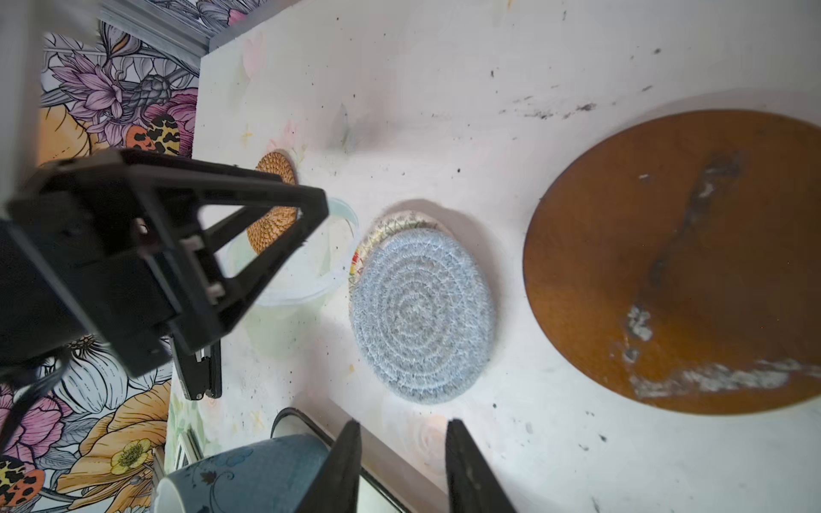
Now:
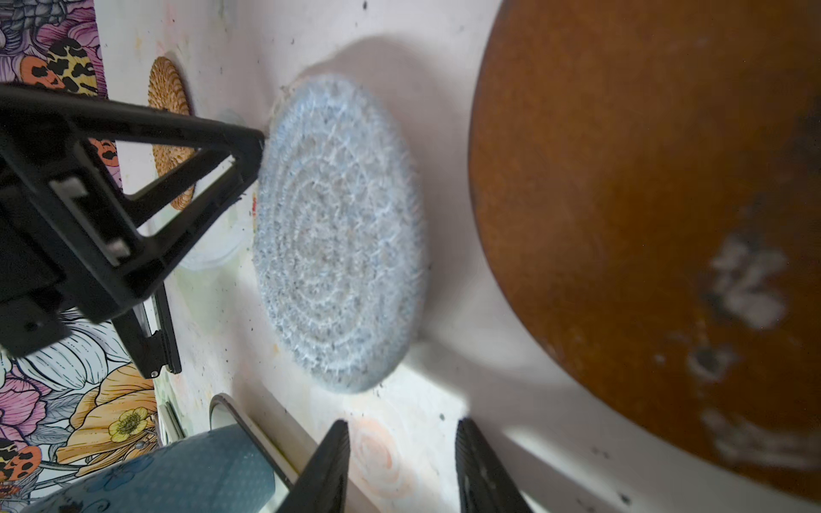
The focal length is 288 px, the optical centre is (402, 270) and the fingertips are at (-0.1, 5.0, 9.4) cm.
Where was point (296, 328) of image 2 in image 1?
[382, 354]
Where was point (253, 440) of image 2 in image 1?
[327, 441]
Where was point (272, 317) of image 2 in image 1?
[360, 340]
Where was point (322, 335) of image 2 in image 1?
[405, 366]
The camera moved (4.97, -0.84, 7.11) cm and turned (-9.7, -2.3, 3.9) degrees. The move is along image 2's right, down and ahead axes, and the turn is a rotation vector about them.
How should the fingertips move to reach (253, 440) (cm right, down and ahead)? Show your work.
Same point in image 1: (327, 441)
Lens distortion: small
With the camera's turn undone = (327, 441) rotated by (9.7, 2.3, -3.9) degrees = (354, 383)
Shift in x = 354 - 253 = 101 px
Pixels from centre = 354 - 402 = -48 px
Depth = (focal length * move right - pixels from centre * move ahead) / shift = (288 * 4.97 - (-48) * 7.11) / 101 = (1431.36 - (-341.28)) / 101 = 1772.64 / 101 = 17.6 cm
Right of the camera ≈ -9.1 cm
Down from the camera ≈ 9.7 cm
From the fingertips = (right, down, depth) - fingertips = (-9.1, 9.7, 17.6) - (-0.1, 5.0, 9.4) = (-9.0, 4.7, 8.2) cm
Is that point where the fingertips would close? no
